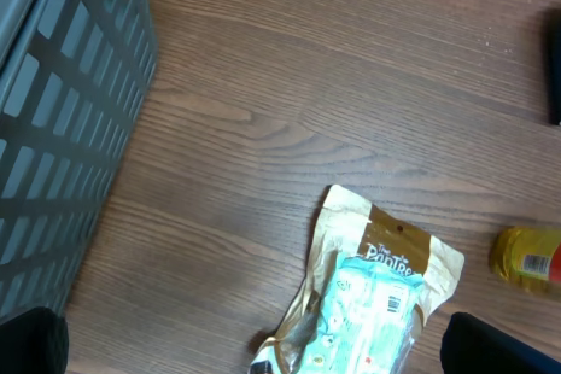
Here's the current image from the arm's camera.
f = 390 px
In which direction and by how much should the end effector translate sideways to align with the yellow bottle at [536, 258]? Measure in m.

0.253 meters to the right to line up with the yellow bottle at [536, 258].

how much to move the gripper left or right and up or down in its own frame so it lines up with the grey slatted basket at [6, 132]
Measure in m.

Aligning the claw with the grey slatted basket at [6, 132] in the gripper's frame takes 0.104 meters to the left and 0.022 meters up.

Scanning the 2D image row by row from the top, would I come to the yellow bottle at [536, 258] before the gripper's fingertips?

Yes.

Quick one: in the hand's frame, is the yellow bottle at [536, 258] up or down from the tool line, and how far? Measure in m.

The up/down move of the end effector in its own frame that lines it up with the yellow bottle at [536, 258] is 0.130 meters down.

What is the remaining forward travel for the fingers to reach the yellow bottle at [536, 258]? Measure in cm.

21.0 centimeters in the pointing direction.

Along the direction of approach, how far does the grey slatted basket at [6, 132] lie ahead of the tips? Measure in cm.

9.2 centimeters along the approach axis.

